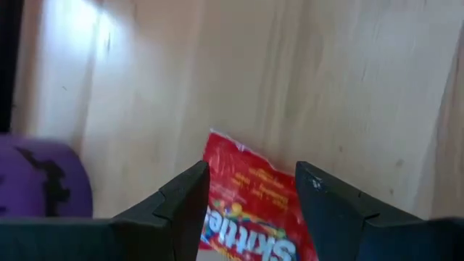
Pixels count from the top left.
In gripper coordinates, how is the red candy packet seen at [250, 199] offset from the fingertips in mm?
Left by 1 mm, down by 20 mm, forward by 7 mm
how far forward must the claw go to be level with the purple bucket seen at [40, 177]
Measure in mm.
Roughly 36 mm
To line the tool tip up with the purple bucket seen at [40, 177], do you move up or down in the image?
Down
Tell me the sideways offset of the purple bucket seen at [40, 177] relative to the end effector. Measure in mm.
Left by 137 mm
